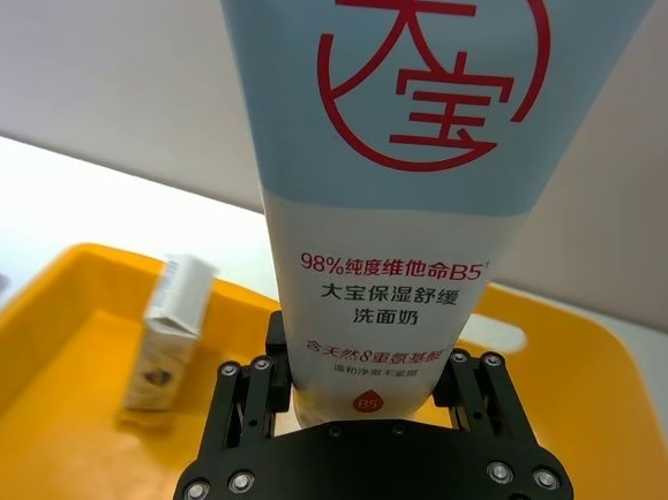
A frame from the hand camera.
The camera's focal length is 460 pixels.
<question>Find the distance between the tube seen at (383, 213) and the camera.</question>
<answer>About 86 mm.</answer>
<question>What's the distance to the spot at pixel (1, 300) from the camera position?</question>
<answer>378 mm, roughly.</answer>
<question>Give me the depth of the spot at pixel (130, 177).</question>
<answer>That's 528 mm.</answer>
<question>Could you figure out which of the spot at pixel (623, 136) and the spot at pixel (287, 131) is farther away?</question>
<answer>Probably the spot at pixel (623, 136).</answer>
